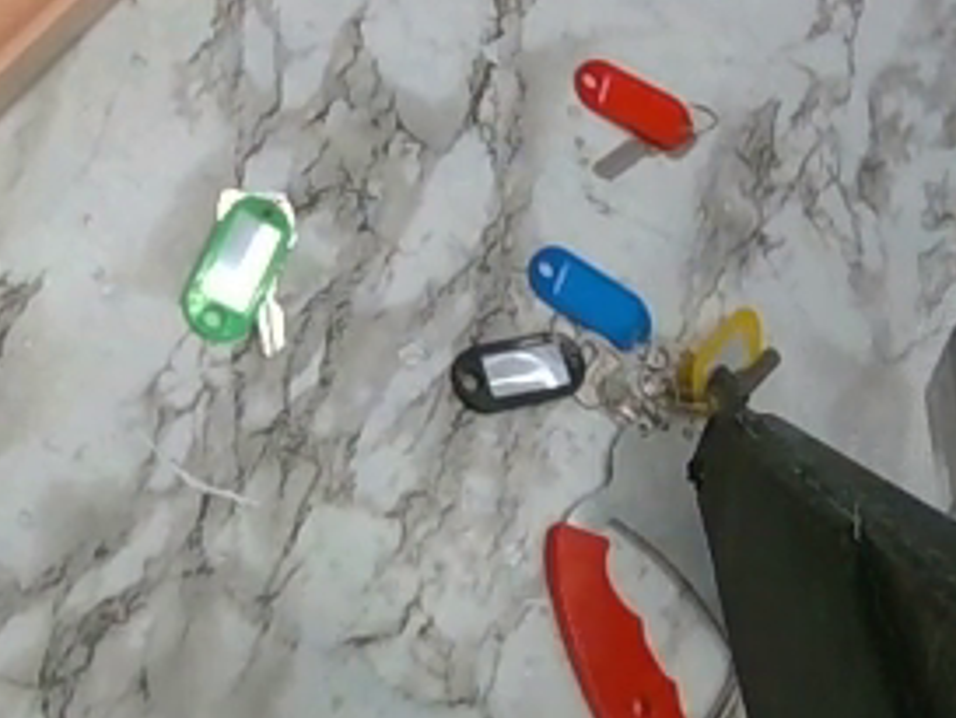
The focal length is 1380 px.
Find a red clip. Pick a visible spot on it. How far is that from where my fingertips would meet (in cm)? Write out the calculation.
Where the fingertips would meet: pixel (303, 445), depth ≈ 14.9 cm
Red clip: pixel (649, 113), depth ≈ 50.3 cm
Forward = object depth − fingertip depth = 50.3 − 14.9 = 35.4 cm
Right of the fingertips ≈ 10.9 cm
Down from the fingertips ≈ -7.7 cm
Distance = √(forward² + right² + down²) = √(35.4² + 10.9² + (-7.7)²) = 37.8 cm
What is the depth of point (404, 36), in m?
0.47
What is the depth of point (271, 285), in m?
0.41
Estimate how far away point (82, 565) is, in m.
0.36
